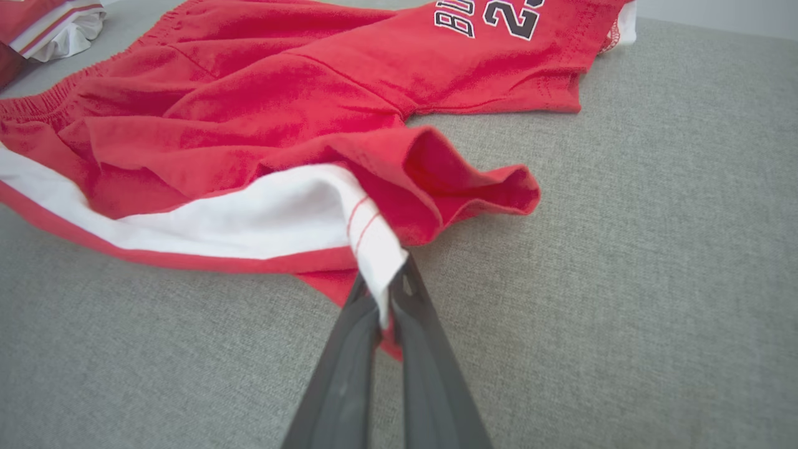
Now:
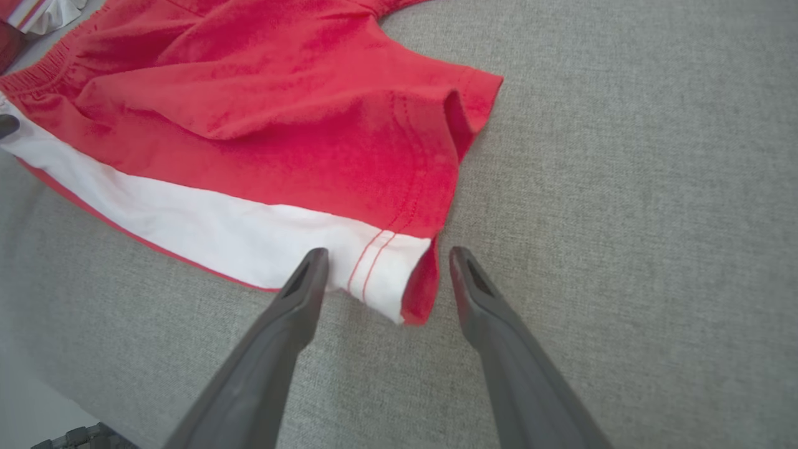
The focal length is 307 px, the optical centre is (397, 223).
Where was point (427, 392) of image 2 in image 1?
out of view
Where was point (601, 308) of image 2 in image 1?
out of view
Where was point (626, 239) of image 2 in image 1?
out of view
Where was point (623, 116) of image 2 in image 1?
[672, 317]
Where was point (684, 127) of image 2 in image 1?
[738, 342]
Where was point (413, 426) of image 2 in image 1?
out of view
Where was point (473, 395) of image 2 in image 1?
out of view
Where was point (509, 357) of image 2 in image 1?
on the gripper
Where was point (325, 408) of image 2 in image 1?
out of view
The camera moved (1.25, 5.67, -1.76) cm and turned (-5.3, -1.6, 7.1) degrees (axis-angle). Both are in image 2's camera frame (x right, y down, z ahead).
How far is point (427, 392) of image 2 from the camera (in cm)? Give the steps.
In image 1: out of view, so can't triangulate
Depth by eye ~ 11.0 cm
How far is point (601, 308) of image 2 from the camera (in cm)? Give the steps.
In image 1: out of view, so can't triangulate
Depth by eye ~ 10.6 cm
